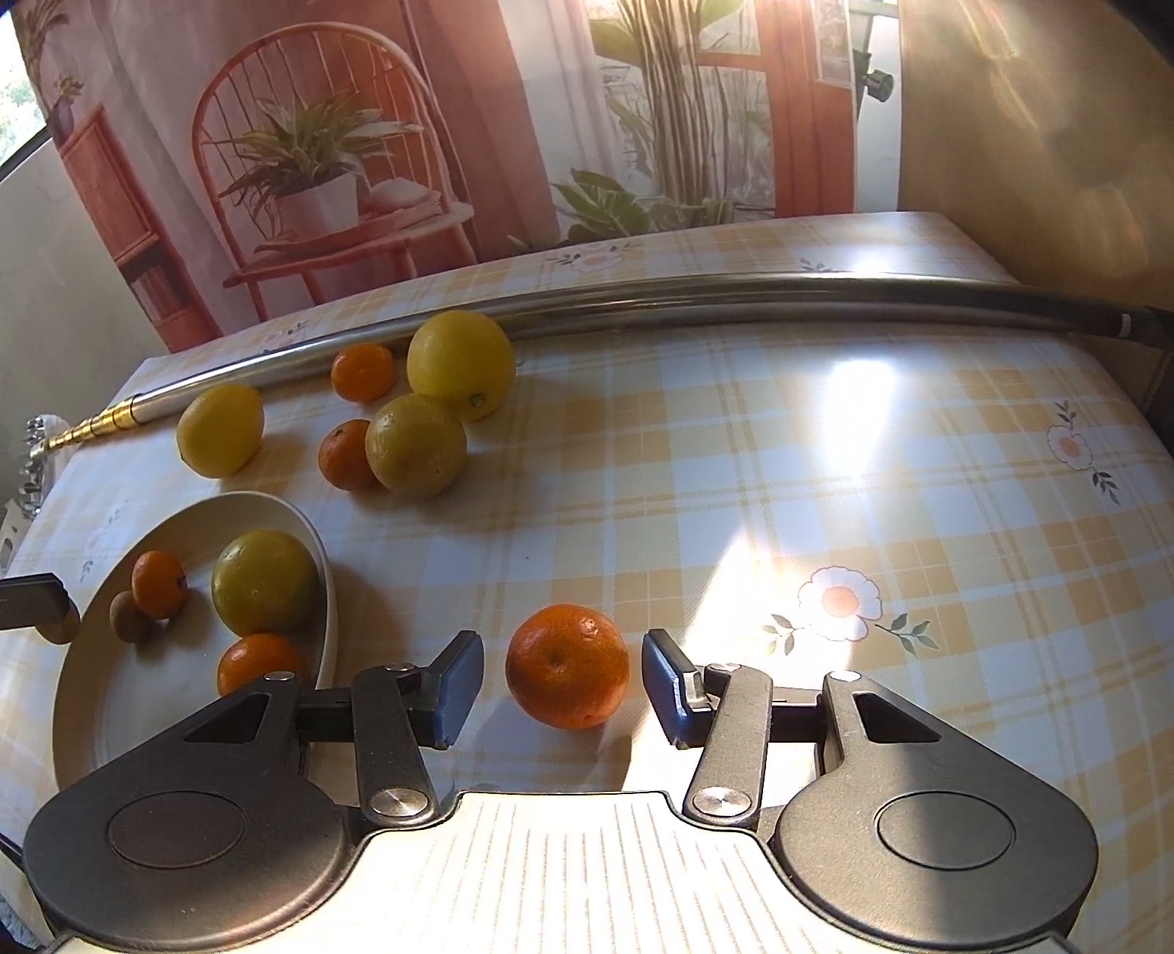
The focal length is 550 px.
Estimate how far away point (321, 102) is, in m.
0.51
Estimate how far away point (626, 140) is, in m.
0.54
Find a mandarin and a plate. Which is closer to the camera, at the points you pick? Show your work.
Mandarin: at (566, 664), depth ≈ 13.0 cm
Plate: at (322, 579), depth ≈ 20.8 cm
Compare the depths: 13.0 < 20.8
Closer to the camera: mandarin
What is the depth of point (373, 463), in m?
0.23
